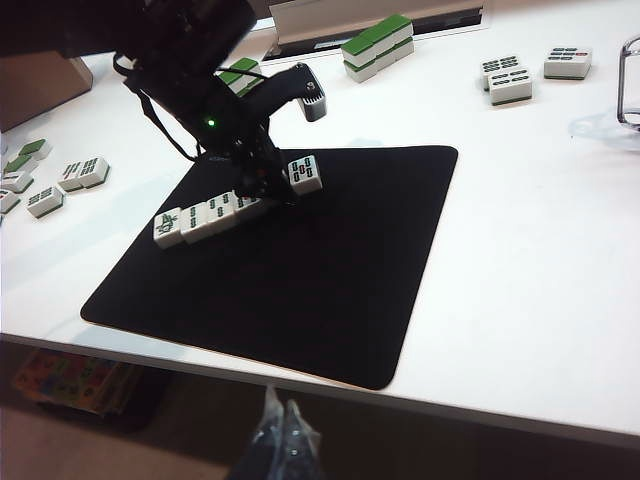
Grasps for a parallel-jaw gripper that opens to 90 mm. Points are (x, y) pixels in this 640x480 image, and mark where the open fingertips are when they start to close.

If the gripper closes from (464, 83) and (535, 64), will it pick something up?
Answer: Yes

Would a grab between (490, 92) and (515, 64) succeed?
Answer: No

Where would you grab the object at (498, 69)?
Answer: [[476, 92], [534, 77]]

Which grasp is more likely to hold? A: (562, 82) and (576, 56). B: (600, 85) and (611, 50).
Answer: A

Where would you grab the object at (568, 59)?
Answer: [[533, 61], [613, 65]]

